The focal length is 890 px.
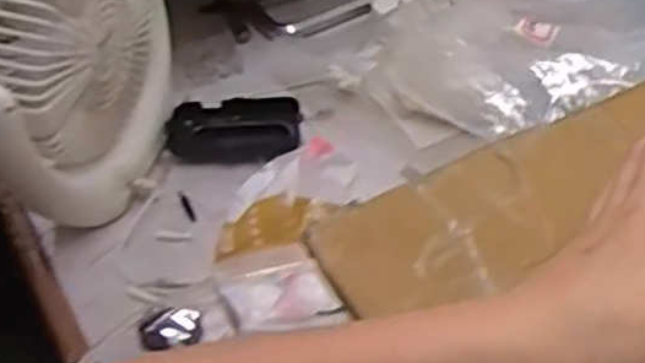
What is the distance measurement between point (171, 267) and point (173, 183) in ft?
0.279

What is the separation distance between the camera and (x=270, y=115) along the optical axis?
73.7cm

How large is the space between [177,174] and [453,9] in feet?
0.875

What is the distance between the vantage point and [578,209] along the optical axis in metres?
0.481

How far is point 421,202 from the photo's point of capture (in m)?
0.487

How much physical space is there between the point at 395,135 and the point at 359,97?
0.161ft

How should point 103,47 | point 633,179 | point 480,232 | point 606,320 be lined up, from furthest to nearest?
point 103,47 > point 480,232 > point 633,179 > point 606,320

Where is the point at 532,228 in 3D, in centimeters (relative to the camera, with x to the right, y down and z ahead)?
(11.3, 2.5, 47.8)

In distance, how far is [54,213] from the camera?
672 millimetres

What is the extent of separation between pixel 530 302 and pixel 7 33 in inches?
15.00

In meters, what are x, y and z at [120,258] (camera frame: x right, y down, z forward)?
(-0.153, 0.058, 0.675)

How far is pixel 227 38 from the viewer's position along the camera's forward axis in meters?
0.848

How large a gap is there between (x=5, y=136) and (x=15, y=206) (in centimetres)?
11.2

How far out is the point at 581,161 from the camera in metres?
0.494

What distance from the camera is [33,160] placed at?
608 mm

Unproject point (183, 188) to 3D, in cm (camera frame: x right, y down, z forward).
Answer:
(-11.2, 0.5, 71.9)

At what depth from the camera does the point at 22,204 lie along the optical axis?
67.3cm

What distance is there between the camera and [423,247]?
1.539 ft

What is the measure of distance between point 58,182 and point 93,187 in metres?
0.036

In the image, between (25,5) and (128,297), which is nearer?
(25,5)

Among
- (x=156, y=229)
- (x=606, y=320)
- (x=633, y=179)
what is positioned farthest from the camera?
(x=156, y=229)

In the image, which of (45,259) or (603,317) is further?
(45,259)

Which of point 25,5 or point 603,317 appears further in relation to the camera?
point 25,5
